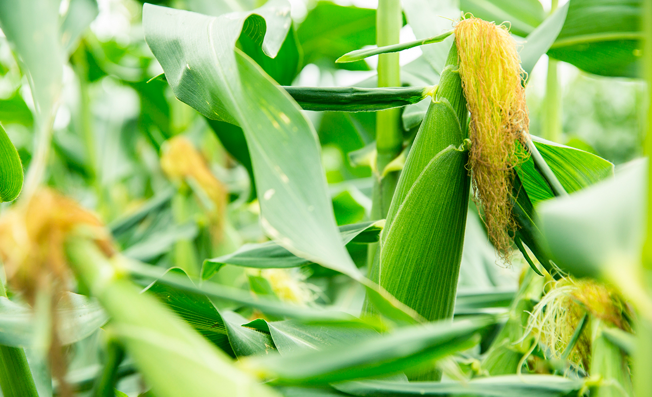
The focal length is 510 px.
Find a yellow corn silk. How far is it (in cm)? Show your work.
Pixel: (492, 117)
Opposite edges: (486, 22), (504, 256)
Apparent span = √((504 - 486)² + (256 - 22)²) = 235 px
Actual span ≈ 18.1 cm
Distance = focal length · actual span / apparent span = 510 · 18.1 / 235 = 39.3 cm
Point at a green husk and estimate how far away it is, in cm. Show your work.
Pixel: (430, 208)
Opposite edges: (412, 308), (455, 48)
Apparent span = √((455 - 412)² + (308 - 48)²) = 264 px
Actual span ≈ 20.2 cm
Distance = focal length · actual span / apparent span = 510 · 20.2 / 264 = 39.0 cm
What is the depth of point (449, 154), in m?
0.380
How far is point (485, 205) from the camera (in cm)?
40.8
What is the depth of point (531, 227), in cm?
40.8
